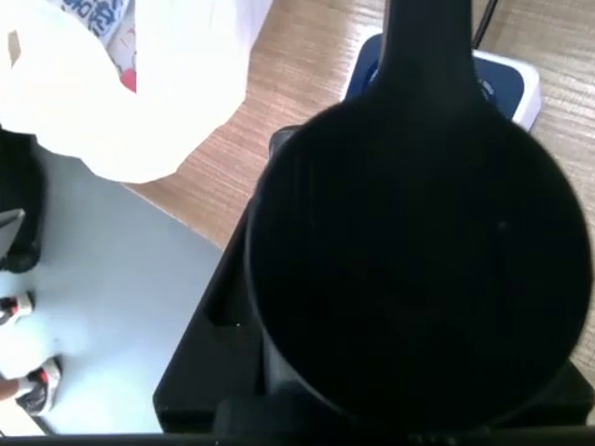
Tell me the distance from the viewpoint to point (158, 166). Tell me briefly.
Approximately 329 mm.
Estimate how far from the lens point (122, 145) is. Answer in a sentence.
That's 304 mm.
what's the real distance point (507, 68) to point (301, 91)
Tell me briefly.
175 mm or so.
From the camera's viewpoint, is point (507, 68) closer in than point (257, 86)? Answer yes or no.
Yes
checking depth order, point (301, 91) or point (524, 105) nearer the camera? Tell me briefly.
Point (524, 105), by the look of it.
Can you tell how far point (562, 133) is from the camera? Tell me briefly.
Roughly 233 mm.
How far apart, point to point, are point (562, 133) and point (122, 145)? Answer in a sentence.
My estimate is 295 mm.
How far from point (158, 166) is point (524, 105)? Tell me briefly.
About 262 mm apart.
